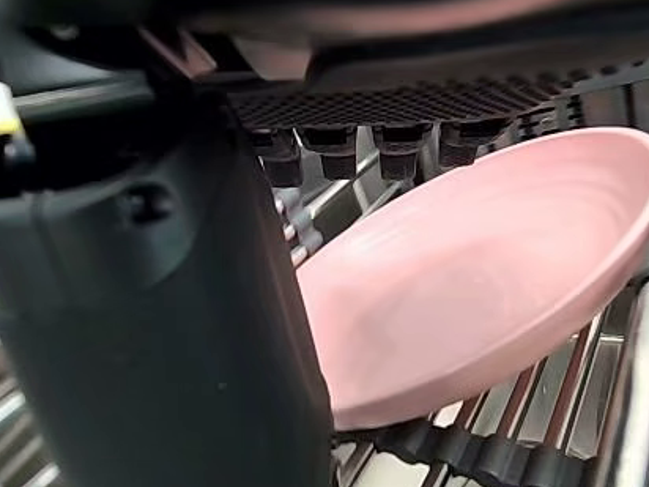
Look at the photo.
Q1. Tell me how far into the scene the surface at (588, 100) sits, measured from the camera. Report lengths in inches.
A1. 10.6 inches

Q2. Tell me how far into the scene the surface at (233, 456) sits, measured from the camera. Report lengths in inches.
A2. 2.4 inches

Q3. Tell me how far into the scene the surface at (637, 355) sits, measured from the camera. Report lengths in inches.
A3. 3.5 inches

